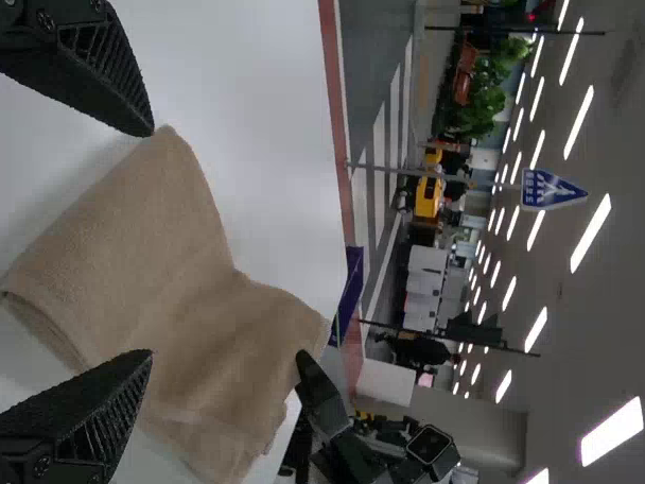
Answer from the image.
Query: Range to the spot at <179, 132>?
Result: about 1.2 ft
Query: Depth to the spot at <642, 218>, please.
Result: about 12.8 ft
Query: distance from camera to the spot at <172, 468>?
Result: about 1.4 ft
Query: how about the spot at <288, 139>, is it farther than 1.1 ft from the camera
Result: yep
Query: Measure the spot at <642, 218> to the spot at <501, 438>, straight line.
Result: about 12.6 ft
